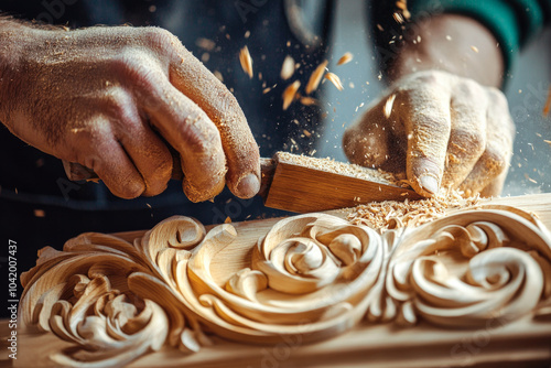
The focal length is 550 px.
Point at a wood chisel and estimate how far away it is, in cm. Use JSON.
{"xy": [301, 185], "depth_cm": 33.0}
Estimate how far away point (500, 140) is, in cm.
38.5
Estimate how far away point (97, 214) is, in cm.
45.5
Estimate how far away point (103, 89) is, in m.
0.298
